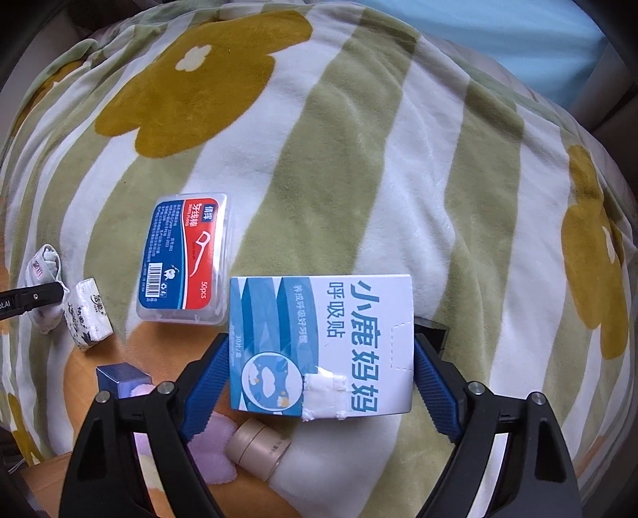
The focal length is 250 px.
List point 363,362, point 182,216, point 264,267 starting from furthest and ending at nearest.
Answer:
1. point 264,267
2. point 182,216
3. point 363,362

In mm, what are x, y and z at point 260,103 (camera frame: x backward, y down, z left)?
(-180, -154, 53)

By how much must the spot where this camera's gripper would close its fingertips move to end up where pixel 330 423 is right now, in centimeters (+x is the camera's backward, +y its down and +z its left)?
(-1.6, 6.6, -0.7)

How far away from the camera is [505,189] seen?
18.6 cm

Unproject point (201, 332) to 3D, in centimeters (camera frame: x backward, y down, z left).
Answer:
(-14.8, 3.9, 7.8)

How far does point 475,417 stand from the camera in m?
0.06

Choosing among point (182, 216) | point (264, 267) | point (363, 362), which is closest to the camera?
point (363, 362)

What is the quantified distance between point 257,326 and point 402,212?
135mm

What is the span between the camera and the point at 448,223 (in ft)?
0.59

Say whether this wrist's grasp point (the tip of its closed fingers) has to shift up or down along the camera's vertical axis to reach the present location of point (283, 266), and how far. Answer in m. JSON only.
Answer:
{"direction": "up", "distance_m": 0.041}

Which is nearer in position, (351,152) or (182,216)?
(182,216)

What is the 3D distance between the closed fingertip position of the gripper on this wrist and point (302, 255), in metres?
0.06

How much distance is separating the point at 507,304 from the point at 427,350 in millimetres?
138

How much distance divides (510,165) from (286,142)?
0.24 meters

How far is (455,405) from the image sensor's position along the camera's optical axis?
63mm

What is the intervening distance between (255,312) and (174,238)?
0.07 meters

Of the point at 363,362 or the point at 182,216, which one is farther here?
the point at 182,216

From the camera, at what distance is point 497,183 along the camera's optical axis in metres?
0.19

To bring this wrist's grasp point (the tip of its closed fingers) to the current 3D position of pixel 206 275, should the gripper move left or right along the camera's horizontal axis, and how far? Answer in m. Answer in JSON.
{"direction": "left", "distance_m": 0.063}

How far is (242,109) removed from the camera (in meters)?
0.18

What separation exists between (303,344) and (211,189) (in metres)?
0.14

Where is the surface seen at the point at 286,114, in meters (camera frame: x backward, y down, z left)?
(-0.178, -0.136, 0.027)

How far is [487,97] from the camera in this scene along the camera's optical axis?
19.9cm

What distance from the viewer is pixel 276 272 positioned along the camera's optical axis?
0.530ft

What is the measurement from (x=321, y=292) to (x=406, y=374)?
52mm

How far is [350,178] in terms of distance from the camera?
0.570 ft
